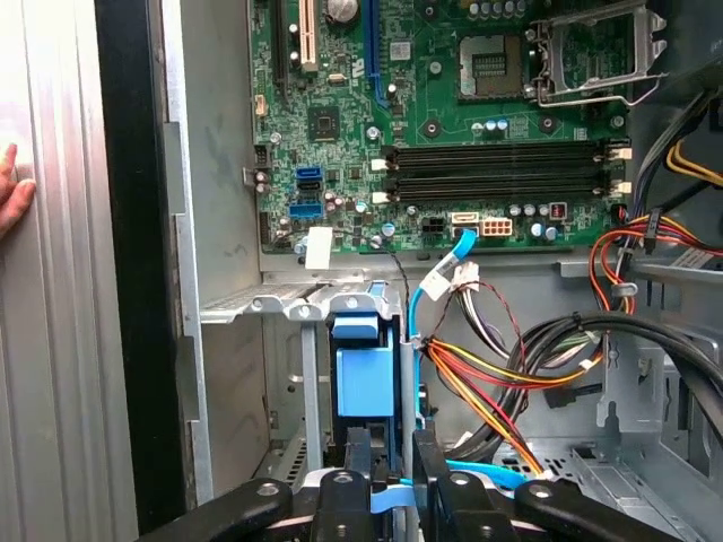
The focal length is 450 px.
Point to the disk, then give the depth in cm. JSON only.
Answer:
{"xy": [364, 385], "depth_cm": 17.1}

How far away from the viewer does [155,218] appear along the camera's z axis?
153 mm

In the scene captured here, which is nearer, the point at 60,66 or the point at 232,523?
the point at 232,523

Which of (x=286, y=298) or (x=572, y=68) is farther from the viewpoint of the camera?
(x=572, y=68)

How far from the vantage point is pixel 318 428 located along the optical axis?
0.580 ft

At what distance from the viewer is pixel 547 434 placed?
32.6cm

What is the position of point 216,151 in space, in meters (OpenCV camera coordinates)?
(-0.082, -0.070, 0.251)

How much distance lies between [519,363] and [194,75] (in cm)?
24.1

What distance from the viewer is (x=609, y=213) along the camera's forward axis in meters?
0.293

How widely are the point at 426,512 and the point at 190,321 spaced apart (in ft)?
0.335

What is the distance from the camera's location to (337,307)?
168 millimetres

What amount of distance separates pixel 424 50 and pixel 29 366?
38.3 cm

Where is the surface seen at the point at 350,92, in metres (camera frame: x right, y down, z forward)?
(-0.007, -0.124, 0.299)

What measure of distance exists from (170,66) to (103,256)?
0.237 meters

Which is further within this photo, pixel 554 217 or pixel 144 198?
pixel 554 217

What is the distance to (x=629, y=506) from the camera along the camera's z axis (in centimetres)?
26.1

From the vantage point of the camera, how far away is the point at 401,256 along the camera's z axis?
0.315 metres

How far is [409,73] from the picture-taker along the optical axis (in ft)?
0.969
